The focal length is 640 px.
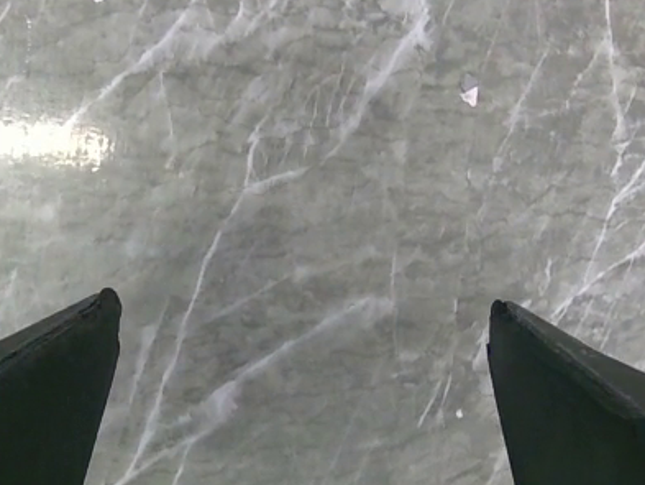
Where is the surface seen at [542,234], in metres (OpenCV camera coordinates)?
(0.115, -0.004, 0.335)

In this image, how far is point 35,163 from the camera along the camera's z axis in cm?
25.9

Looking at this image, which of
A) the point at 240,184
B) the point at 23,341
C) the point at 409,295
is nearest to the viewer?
the point at 23,341

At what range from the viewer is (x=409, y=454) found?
31.9 cm

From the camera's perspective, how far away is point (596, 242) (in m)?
0.35

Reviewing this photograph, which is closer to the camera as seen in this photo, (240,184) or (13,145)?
(13,145)

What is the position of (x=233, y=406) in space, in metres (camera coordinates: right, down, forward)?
(-0.040, 0.074, 0.290)

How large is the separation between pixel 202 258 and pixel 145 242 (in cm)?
2.5

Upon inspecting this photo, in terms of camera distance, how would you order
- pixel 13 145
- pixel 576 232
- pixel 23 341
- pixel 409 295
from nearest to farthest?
1. pixel 23 341
2. pixel 13 145
3. pixel 409 295
4. pixel 576 232

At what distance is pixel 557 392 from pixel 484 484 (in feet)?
0.84

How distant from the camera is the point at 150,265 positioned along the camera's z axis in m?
0.28

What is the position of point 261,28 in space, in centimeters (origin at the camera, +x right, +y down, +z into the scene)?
(-2.7, -9.4, 28.3)

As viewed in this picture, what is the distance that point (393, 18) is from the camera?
302 mm

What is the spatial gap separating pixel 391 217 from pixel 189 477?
150 millimetres

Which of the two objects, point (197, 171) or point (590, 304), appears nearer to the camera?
point (197, 171)

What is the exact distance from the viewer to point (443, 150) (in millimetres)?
315

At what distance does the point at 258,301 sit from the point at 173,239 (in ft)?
0.15

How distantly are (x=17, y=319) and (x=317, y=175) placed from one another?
141mm

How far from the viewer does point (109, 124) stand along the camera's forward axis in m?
0.27

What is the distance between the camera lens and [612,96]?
1.128 feet

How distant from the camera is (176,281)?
279 millimetres

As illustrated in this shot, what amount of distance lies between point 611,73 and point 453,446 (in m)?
0.21

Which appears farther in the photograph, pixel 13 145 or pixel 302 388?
pixel 302 388
